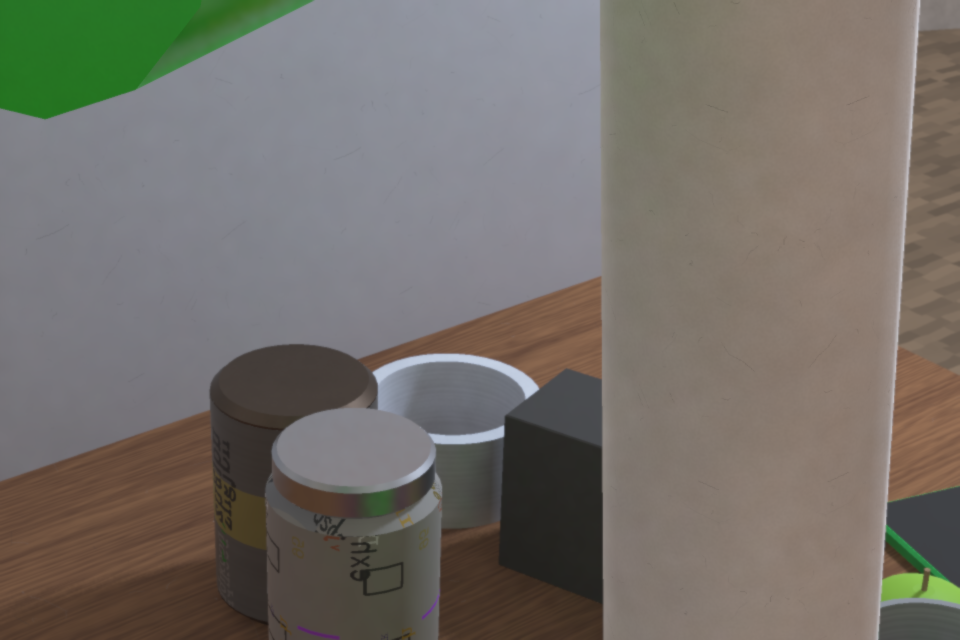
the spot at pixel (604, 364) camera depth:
21.6 inches.
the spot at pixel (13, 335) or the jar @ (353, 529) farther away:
The spot at pixel (13, 335).
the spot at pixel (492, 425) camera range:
40.0 inches.
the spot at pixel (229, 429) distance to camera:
33.0 inches.
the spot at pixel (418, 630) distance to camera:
31.4 inches.
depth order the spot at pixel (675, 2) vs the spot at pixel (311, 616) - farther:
The spot at pixel (311, 616).
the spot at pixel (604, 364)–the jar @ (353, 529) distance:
9.4 inches.
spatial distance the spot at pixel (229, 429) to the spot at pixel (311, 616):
3.9 inches.
